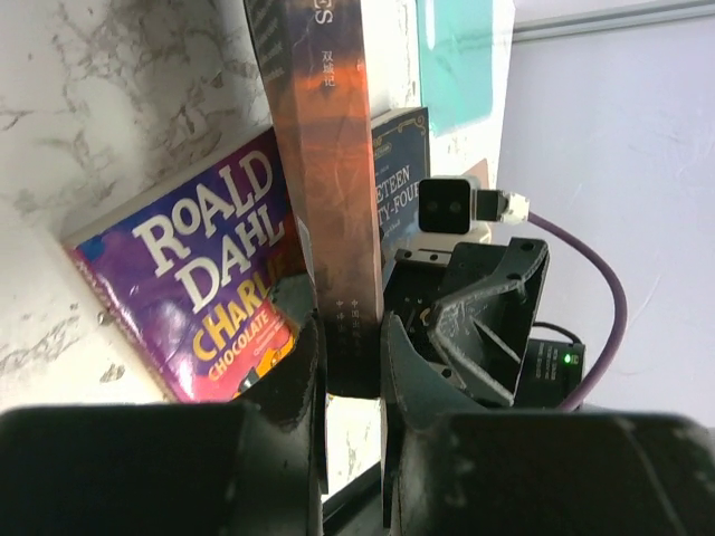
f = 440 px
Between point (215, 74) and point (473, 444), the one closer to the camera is point (473, 444).
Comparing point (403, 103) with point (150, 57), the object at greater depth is point (403, 103).
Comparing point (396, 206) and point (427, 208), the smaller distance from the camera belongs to point (427, 208).
